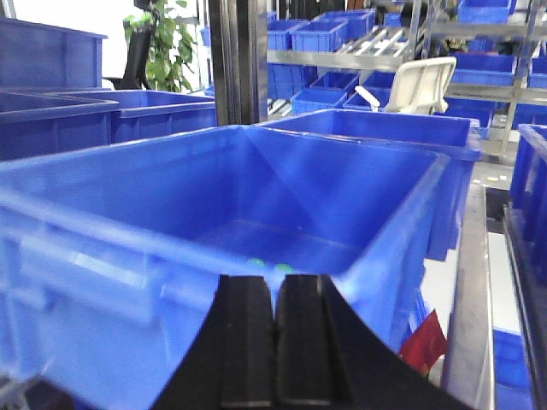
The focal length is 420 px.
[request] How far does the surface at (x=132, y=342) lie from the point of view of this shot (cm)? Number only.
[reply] 26.7
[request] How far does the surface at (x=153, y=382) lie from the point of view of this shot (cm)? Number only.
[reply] 27.2
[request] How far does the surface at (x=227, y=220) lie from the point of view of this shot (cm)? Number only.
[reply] 66.8
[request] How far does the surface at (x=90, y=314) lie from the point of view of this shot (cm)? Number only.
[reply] 27.7
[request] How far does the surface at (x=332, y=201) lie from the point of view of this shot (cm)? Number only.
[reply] 61.1
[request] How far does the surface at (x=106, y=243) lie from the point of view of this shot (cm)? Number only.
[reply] 26.0
